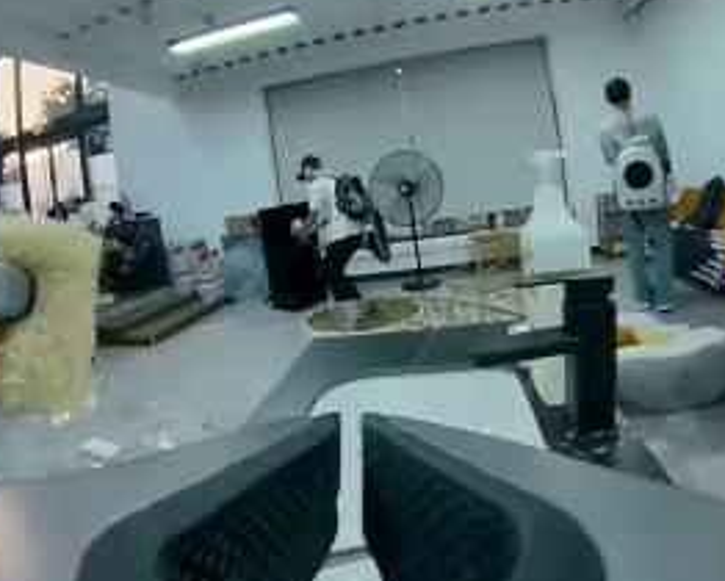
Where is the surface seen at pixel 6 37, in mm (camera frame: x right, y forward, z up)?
(-3007, 2430, 1984)

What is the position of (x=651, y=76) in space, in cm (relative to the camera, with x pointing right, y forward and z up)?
(312.2, 356.0, 216.3)

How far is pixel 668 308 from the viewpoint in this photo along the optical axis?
96.76 inches

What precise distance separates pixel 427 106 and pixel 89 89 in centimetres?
421.2

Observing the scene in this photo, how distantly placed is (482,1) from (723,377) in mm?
4048

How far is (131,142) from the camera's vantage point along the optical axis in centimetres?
476.1

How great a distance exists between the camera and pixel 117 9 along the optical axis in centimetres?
271.9

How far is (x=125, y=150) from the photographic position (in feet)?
15.715

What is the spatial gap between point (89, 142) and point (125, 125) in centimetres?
52.1

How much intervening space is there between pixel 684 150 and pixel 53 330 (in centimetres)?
472.1

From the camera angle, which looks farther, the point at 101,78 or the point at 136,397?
the point at 101,78

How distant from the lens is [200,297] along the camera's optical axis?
4.646 metres

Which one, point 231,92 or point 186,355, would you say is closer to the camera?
point 186,355

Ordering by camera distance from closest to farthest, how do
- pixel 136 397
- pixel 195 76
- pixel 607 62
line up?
1. pixel 136 397
2. pixel 607 62
3. pixel 195 76

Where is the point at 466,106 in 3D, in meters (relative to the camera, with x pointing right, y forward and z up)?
(1.182, 4.312, 2.035)

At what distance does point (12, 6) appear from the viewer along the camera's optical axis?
2189 millimetres

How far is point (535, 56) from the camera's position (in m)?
4.018

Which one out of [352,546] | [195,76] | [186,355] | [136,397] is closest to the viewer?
[352,546]

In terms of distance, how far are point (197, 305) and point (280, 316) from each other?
40.74 inches

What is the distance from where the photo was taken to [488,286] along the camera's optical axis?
3776 millimetres

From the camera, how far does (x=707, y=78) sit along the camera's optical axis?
2.713 m

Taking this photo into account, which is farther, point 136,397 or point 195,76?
point 195,76

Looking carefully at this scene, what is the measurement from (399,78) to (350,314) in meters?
3.264
